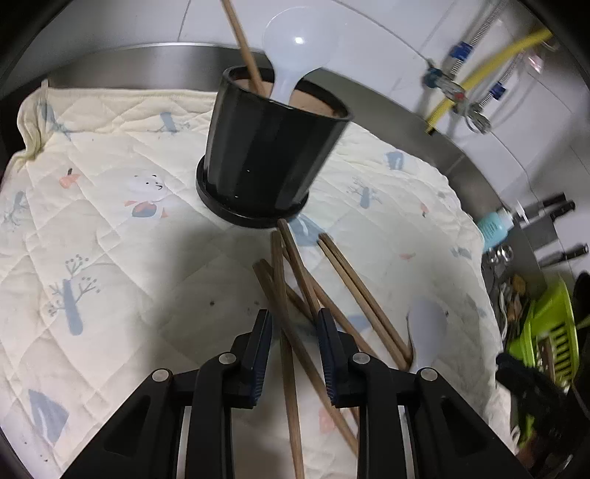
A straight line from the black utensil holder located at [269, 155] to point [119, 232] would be 13.1 cm long.
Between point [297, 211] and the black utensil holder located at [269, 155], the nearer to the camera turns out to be the black utensil holder located at [269, 155].
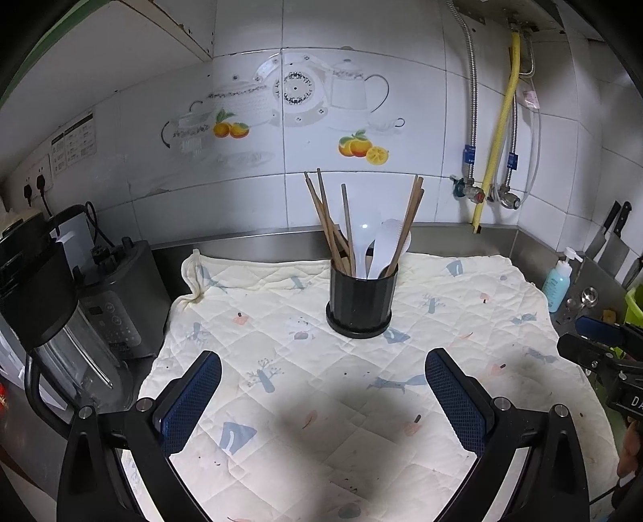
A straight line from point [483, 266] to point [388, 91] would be 45.9 cm long.
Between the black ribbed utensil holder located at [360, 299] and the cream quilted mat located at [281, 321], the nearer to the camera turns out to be the black ribbed utensil holder.
